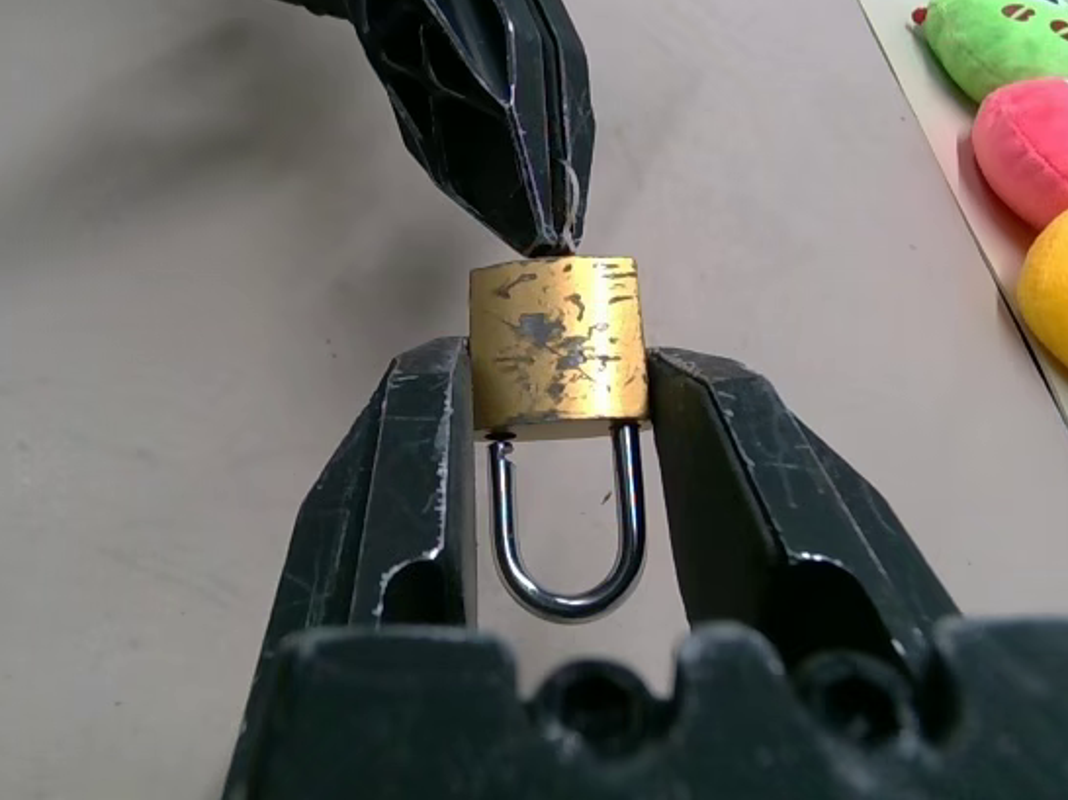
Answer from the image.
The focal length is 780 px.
**I'm wondering whether the scratched brass padlock at (558, 358) is less wide than 3.5 cm. Return a boolean.**
true

**The scratched brass padlock at (558, 358) length in cm? Tell me briefly.**
The estimated length of the scratched brass padlock at (558, 358) is 4.9 cm.

